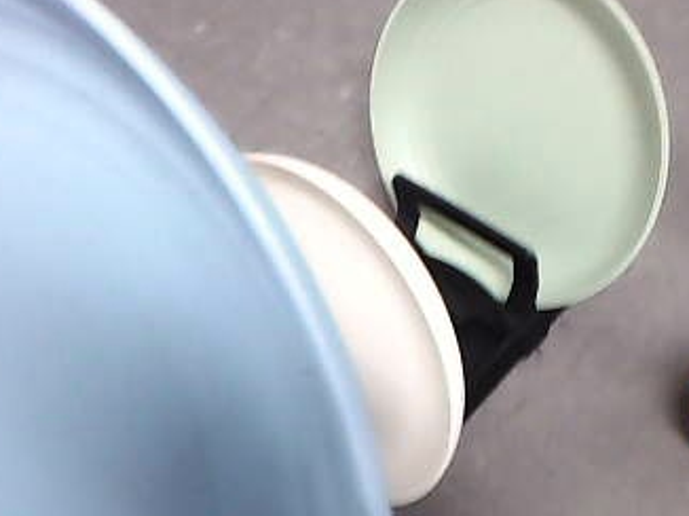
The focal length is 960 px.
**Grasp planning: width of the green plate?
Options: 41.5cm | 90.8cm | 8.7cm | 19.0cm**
19.0cm

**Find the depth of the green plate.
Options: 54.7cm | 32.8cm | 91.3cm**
54.7cm

